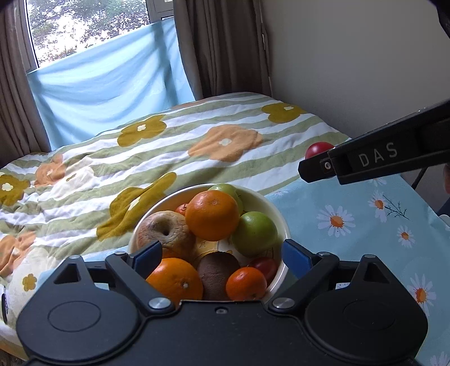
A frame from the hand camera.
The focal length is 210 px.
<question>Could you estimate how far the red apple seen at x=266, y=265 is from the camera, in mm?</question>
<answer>Maybe 213 mm.</answer>
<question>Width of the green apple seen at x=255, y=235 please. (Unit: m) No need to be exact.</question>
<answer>Just about 0.05 m.</answer>
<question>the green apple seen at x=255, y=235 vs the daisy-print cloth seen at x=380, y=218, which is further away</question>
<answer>The daisy-print cloth lies farther out.</answer>
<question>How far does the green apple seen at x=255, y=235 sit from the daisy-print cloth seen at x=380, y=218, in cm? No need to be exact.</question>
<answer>It comes to 22 cm.</answer>
